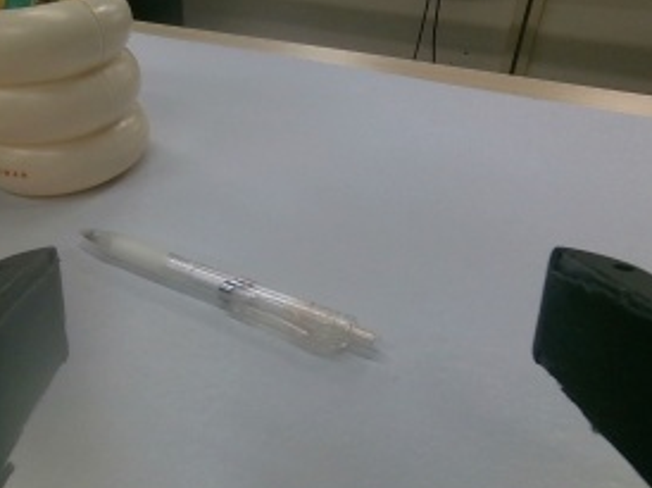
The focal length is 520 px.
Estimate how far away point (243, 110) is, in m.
0.37
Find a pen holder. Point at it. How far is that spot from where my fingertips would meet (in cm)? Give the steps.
Where the fingertips would meet: at (292, 262), depth ~ 11.2 cm
Pen holder: at (36, 60), depth ~ 23.8 cm
Ahead = object depth - fingertip depth = 23.8 - 11.2 = 12.6 cm
Right of the fingertips ~ -10.8 cm
Down from the fingertips ~ -8.6 cm
Straight-line distance = sqrt(ahead**2 + right**2 + down**2) = sqrt(12.6**2 + (-10.8)**2 + (-8.6)**2) = 18.7 cm
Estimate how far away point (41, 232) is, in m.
0.26
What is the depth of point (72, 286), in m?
0.23
